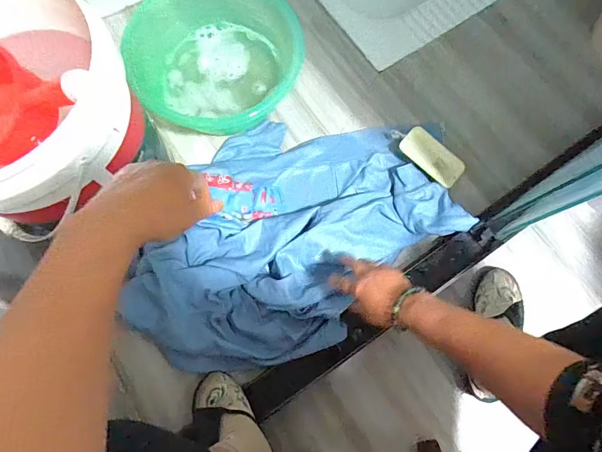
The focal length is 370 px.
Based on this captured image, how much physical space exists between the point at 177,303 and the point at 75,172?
0.29 metres

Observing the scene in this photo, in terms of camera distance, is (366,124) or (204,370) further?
(366,124)

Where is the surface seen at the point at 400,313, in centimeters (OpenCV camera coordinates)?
(12.3, 10.8, 46.1)

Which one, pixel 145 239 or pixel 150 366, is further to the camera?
pixel 150 366

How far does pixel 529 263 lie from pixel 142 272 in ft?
2.34

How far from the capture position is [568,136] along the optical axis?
0.72 meters

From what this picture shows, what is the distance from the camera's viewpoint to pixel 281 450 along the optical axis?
25.03 inches

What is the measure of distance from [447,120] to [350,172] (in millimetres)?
229

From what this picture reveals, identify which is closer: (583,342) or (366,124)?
(583,342)

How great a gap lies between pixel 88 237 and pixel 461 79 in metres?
0.75

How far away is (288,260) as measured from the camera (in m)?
0.67

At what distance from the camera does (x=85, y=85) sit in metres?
0.41

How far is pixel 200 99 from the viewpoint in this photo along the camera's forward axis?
753mm

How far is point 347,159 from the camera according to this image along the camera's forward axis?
0.75 meters

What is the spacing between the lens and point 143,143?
1.859 feet

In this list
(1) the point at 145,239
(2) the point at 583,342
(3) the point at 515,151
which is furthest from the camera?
(3) the point at 515,151

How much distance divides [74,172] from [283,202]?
0.39 m

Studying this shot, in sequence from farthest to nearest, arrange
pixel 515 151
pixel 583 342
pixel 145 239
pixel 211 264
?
pixel 515 151 → pixel 211 264 → pixel 583 342 → pixel 145 239

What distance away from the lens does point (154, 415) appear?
0.65 metres

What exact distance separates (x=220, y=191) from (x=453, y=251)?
1.452 feet

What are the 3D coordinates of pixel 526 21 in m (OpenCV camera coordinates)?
(0.427, -0.387, 0.701)

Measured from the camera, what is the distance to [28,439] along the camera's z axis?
0.631 ft

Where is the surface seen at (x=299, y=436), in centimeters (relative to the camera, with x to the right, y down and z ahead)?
(-0.3, 36.7, 64.8)
